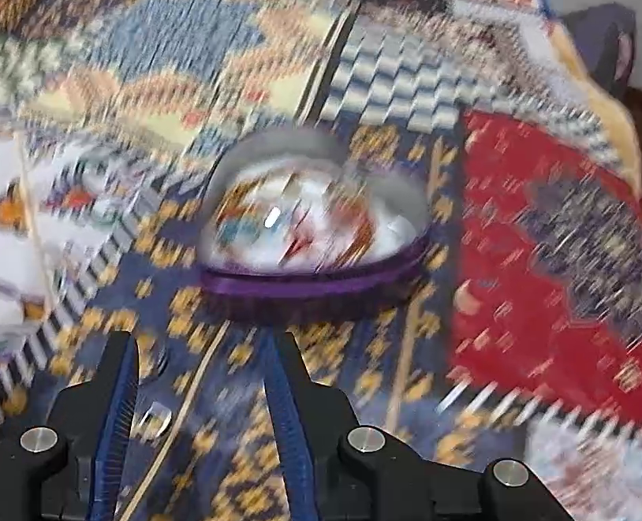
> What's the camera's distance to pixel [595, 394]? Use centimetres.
About 17.5 cm
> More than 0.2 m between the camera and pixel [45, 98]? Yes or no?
Yes
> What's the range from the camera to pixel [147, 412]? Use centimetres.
About 16.3 cm
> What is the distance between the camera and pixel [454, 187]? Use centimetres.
About 25.1 cm
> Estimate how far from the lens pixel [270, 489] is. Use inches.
About 5.9 in
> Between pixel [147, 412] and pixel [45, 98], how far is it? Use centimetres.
About 22.0 cm
